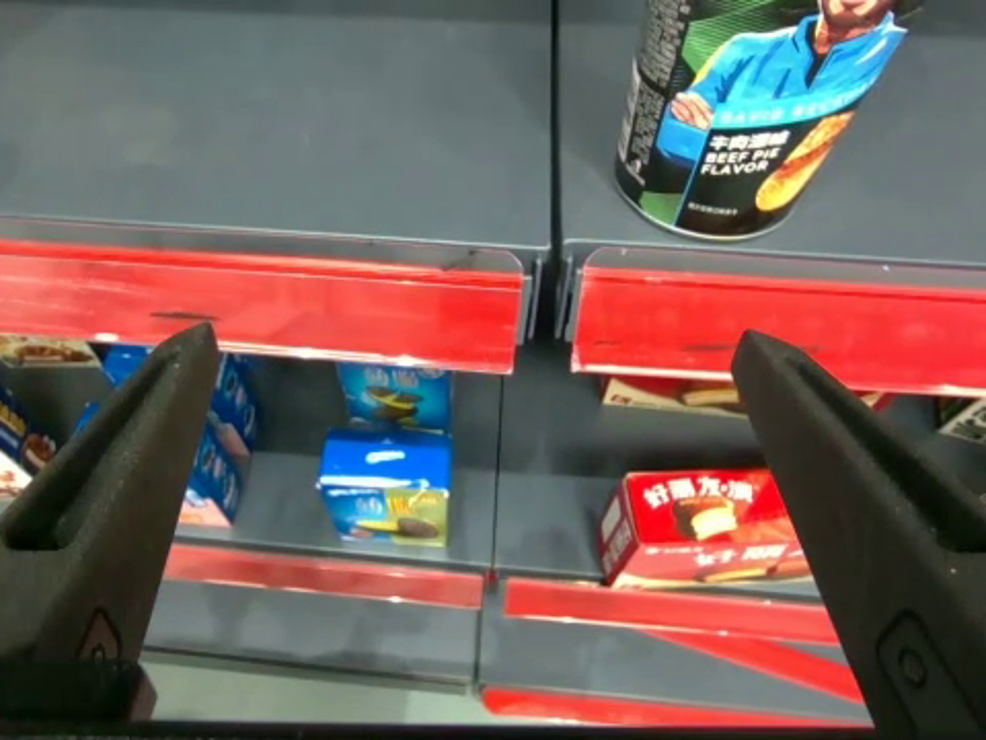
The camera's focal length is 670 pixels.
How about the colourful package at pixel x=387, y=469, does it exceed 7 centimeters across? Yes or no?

yes

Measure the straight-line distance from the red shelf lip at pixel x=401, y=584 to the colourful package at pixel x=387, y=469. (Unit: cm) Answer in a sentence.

The straight-line distance between the red shelf lip at pixel x=401, y=584 and the colourful package at pixel x=387, y=469 is 15.5 centimeters.

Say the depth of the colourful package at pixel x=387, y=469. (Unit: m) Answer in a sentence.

The colourful package at pixel x=387, y=469 has a depth from the camera of 0.506 meters.

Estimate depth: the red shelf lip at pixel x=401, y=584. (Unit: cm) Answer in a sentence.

Along the camera's viewing axis, the red shelf lip at pixel x=401, y=584 is 60.6 centimeters out.

